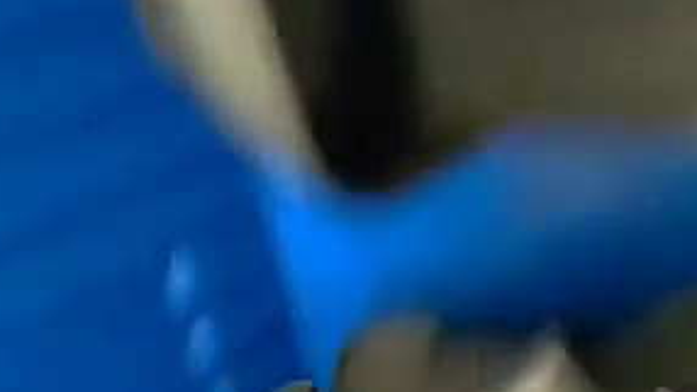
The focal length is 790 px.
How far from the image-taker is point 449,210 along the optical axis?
312mm

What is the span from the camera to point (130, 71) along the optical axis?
0.273 meters

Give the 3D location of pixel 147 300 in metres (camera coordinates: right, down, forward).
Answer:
(-0.071, 0.038, 0.290)

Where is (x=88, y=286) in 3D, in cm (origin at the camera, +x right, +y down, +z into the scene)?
(-8.7, 3.1, 27.4)

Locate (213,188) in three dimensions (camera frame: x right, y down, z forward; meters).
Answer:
(-0.049, -0.002, 0.303)

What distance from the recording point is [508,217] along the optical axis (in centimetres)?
29.5

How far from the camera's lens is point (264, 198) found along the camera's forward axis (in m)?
0.322

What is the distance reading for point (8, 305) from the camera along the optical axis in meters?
0.261

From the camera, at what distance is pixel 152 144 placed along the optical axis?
0.925 feet

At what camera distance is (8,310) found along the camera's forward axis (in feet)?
0.856

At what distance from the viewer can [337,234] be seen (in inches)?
13.50

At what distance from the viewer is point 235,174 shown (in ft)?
1.015

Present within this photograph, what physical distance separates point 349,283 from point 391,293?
2.1 centimetres
